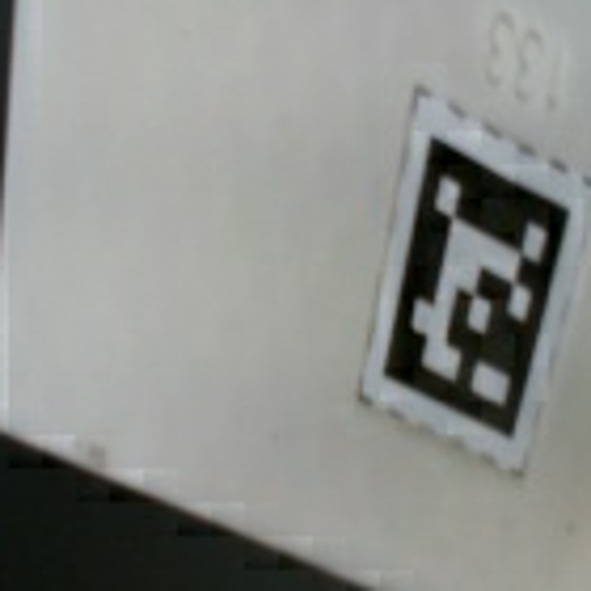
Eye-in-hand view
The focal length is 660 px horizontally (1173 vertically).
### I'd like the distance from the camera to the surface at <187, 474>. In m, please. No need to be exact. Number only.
0.09

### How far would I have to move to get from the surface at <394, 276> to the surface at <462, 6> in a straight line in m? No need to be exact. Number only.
0.02

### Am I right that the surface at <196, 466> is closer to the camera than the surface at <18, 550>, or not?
Yes

